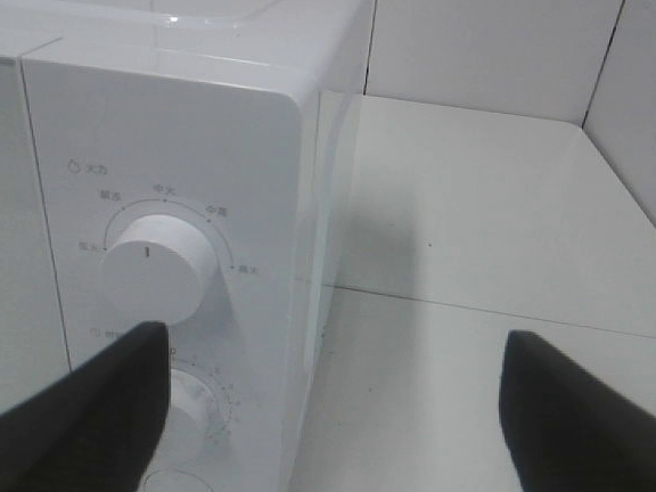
Prompt: So how far away from us is the spot at <423, 197> in this picture? Measure in centimetres. Return JSON.
Response: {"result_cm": 63.8}

Prompt: How long would a straight line from the spot at <620, 33> to the spot at <122, 269> be? Measure in centimetres. Return JSON.
Response: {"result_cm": 83.2}

Prompt: Work out how far the spot at <367, 292> is from the spot at <301, 260>. Measure in centimetres. Return JSON.
Response: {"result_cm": 26.9}

